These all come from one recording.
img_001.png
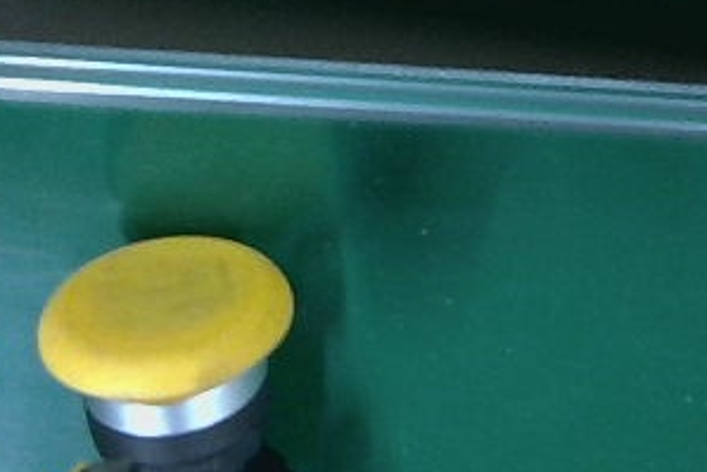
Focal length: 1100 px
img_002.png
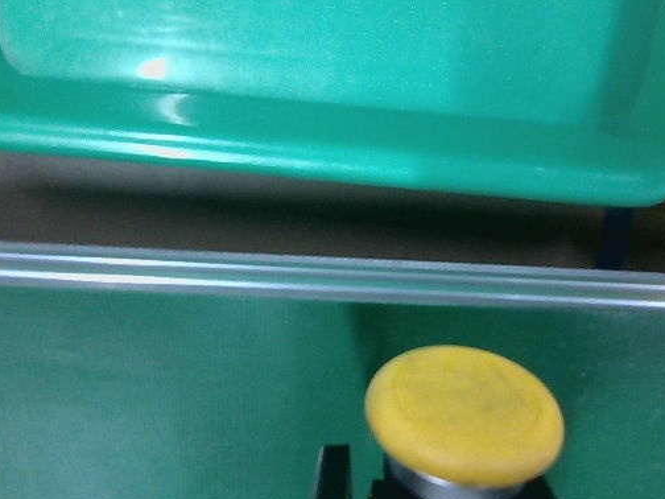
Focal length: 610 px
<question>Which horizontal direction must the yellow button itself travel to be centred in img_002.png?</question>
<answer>Left.</answer>
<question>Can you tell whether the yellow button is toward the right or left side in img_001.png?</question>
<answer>Left.</answer>
